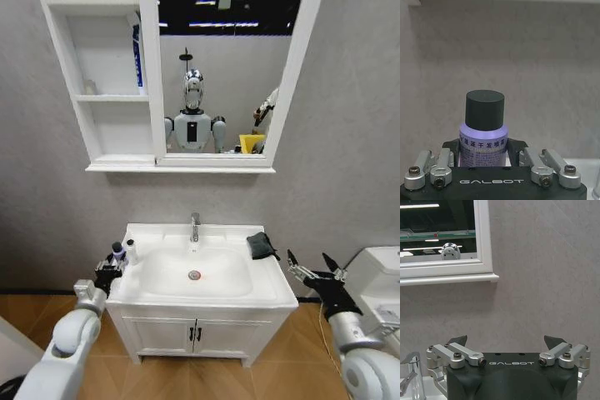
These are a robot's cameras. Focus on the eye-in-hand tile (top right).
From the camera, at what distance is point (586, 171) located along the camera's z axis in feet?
1.910

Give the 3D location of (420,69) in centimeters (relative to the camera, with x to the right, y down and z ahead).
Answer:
(-17.2, -6.8, 48.9)

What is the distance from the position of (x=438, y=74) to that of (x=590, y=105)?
1.179 feet

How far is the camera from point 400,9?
0.451 metres

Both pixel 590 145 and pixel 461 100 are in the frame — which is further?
pixel 590 145

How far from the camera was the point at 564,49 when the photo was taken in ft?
1.737

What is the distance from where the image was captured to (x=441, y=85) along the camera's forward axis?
1.657ft

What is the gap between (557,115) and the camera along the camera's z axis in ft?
1.866

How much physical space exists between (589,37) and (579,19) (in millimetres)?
46

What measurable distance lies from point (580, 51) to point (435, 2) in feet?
1.087

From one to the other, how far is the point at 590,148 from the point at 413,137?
43.1 cm

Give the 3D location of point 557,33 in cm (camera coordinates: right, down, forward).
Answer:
(12.2, -14.5, 51.7)

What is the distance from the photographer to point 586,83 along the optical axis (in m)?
0.559

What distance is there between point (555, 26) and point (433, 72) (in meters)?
0.280

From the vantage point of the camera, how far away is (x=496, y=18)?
0.488 meters

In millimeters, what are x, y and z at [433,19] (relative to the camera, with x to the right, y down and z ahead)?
(-138, -167, 467)

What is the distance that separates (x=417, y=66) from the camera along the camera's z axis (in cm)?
48.6

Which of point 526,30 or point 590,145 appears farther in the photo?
point 590,145

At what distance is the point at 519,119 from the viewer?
1.826 feet

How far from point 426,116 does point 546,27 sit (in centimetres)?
33.0
